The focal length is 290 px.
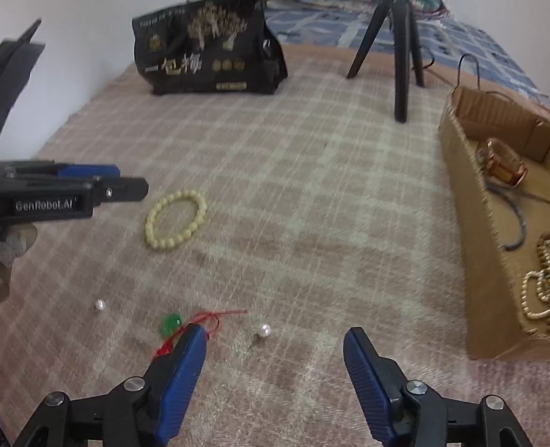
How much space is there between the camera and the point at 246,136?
300mm

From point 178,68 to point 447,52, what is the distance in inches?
25.34

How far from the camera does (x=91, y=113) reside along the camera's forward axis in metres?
0.441

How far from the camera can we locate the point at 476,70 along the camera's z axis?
1.527 ft

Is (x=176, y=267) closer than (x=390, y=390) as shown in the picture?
No

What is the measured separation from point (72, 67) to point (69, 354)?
0.565m

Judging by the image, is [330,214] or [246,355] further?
[330,214]

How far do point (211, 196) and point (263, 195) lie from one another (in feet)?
0.154

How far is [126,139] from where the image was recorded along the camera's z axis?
0.342m

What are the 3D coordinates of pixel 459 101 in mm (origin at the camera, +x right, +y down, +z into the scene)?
(197, -137, 241)

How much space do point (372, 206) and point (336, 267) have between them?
0.063 m

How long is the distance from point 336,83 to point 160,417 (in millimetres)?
419

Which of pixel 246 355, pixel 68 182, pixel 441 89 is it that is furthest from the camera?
pixel 441 89

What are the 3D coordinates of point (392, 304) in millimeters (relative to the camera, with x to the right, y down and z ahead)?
(76, 51, 169)

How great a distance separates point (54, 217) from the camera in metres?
0.118

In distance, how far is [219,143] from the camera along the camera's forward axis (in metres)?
0.299

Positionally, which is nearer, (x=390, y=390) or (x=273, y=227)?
(x=390, y=390)

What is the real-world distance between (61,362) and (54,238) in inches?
5.74

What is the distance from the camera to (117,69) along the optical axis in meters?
0.534

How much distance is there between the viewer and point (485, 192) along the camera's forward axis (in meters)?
0.139

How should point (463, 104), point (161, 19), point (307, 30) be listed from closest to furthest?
point (463, 104) → point (161, 19) → point (307, 30)

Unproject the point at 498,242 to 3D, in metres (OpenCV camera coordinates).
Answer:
(0.118, 0.006, 0.118)

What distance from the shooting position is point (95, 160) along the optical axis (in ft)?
1.067
